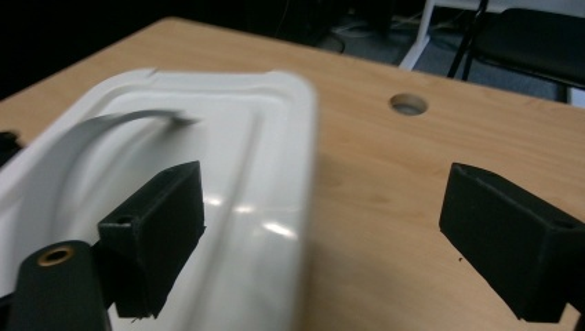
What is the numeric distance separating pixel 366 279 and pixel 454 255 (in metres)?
0.081

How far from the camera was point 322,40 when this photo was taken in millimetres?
1824

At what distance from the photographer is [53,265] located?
5.5cm

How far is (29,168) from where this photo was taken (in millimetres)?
162

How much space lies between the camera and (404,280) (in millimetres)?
243

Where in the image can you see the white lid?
[228,199]

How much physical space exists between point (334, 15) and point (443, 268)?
1846 mm

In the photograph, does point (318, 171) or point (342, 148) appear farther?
point (342, 148)

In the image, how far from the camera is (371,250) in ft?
0.861

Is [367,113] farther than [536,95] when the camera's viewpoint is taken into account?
No

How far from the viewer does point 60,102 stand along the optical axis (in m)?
0.446

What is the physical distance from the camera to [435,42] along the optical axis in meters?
1.816

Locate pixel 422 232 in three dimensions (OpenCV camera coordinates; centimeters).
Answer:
(11.9, 6.1, 27.1)

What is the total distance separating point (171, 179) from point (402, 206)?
25.6 centimetres

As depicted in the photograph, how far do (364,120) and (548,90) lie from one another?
159.1cm

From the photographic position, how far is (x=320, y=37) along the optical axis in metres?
1.808

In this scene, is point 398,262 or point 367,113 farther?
point 367,113

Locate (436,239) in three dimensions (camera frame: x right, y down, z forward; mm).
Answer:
(129, 66, 267)
